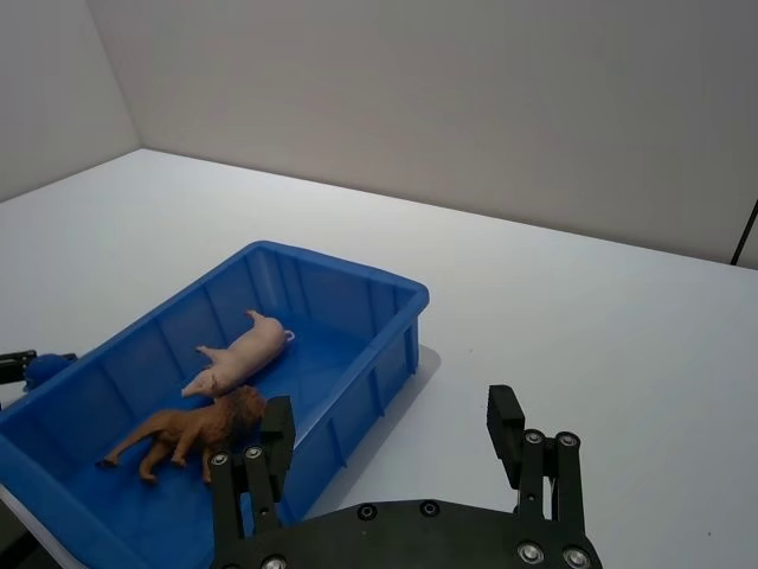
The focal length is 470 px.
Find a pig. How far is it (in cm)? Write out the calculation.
Location: (254, 350)
Edge pixels: (181, 392), (278, 322)
Span in the image = sqrt((278 - 181)^2 + (392 - 322)^2) = 120 px
True span ≈ 8.9 cm
Depth = focal length * true span / span in the image = 470 * 8.9 / 120 = 34.9 cm
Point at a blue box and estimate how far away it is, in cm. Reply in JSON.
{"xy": [351, 313], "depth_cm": 38.8}
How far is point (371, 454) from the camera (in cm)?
31.3
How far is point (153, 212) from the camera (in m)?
0.649
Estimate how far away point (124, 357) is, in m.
0.327
